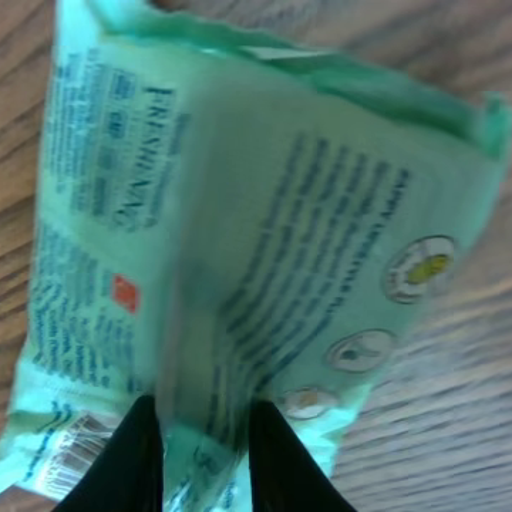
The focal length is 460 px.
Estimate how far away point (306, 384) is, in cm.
11.1
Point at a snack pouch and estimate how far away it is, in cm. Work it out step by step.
Position in the image: (272, 178)
Edge pixels: (34, 249), (411, 321)
Apparent size = sqrt((411 - 34)^2 + (321 - 249)^2) = 384 px
True size ≈ 9.0 cm
Distance from the camera = focal length * true size / apparent size = 460 * 9.0 / 384 = 10.8 cm
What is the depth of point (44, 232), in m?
0.11
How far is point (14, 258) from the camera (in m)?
0.11
